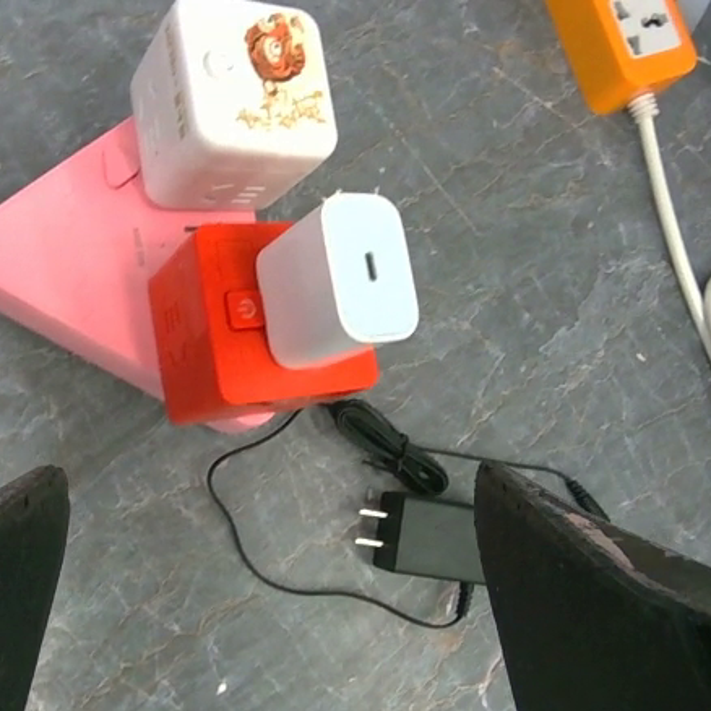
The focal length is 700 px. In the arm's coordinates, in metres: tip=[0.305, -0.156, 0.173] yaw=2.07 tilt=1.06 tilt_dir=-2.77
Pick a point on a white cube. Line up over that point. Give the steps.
White cube: pixel (229, 80)
Where the gripper would land: (189, 494)
Error right in the image ~ 0.003 m
Error up in the image ~ 0.134 m
Image right, in the arm's axes = (cos(yaw), sin(yaw)) = (cos(2.07), sin(2.07)) = (-0.479, 0.878)
Image up, in the arm's axes = (-sin(yaw), cos(yaw)) = (-0.878, -0.479)
Move = error right * image right + error up * image up = 0.003 * (-0.479, 0.878) + 0.134 * (-0.878, -0.479) = (-0.119, -0.062) m
Target = tip + move = (0.305, -0.156) + (-0.119, -0.062) = (0.186, -0.218) m
Length of the move = sqrt((-0.119)**2 + (-0.062)**2) = 0.134 m
Already lined up (within 0.02 m)? 0.134 >= 0.02, so no
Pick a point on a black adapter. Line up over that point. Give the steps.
Black adapter: pixel (421, 544)
Where the gripper would land: (189, 494)
Error right in the image ~ 0.097 m
Error up in the image ~ -0.022 m
Image right, in the arm's axes = (cos(yaw), sin(yaw)) = (cos(2.07), sin(2.07)) = (-0.479, 0.878)
Image up, in the arm's axes = (-sin(yaw), cos(yaw)) = (-0.878, -0.479)
Move = error right * image right + error up * image up = 0.097 * (-0.479, 0.878) + (-0.022) * (-0.878, -0.479) = (-0.027, 0.096) m
Target = tip + move = (0.305, -0.156) + (-0.027, 0.096) = (0.278, -0.060) m
Length of the move = sqrt((-0.027)**2 + 0.096**2) = 0.100 m
Already lined up (within 0.02 m)? 0.100 >= 0.02, so no
